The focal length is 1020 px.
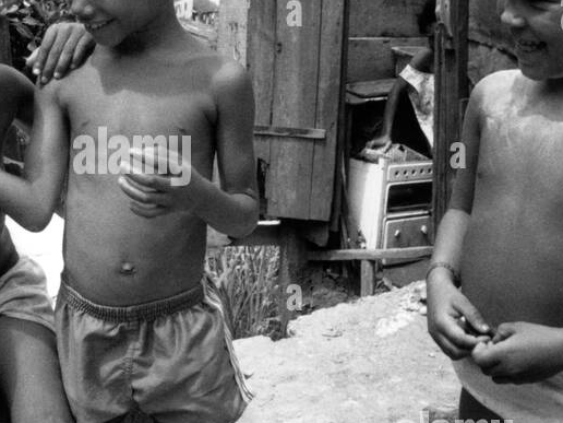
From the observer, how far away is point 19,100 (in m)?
2.38

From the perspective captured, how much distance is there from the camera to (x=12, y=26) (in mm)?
6011

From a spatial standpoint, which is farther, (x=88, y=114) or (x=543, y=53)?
(x=88, y=114)

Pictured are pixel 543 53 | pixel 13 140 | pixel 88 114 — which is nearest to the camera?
pixel 543 53

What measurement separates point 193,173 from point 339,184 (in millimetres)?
4674

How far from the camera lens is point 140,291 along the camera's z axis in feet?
7.39

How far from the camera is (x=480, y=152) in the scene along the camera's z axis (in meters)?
2.08

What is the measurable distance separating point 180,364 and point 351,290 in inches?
187

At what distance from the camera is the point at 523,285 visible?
1.97 meters

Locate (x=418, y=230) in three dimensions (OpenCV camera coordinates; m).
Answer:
(0.88, 0.12, 6.90)

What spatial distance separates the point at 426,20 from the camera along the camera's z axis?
23.3 feet

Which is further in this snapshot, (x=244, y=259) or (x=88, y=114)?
(x=244, y=259)

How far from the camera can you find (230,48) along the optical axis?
21.8 feet

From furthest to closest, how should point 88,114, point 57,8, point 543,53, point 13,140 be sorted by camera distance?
point 57,8 → point 13,140 → point 88,114 → point 543,53

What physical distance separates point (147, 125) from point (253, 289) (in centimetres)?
432

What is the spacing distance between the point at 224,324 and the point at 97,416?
1.20 ft

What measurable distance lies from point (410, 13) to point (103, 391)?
17.2 ft

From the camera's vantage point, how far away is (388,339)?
494 centimetres

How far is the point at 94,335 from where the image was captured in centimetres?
225

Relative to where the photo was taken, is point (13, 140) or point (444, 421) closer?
point (444, 421)

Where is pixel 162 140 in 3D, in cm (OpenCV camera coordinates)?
(-26, -15, 220)

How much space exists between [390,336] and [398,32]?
273 centimetres

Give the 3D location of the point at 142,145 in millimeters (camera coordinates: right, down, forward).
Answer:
(-300, -141, 2180)
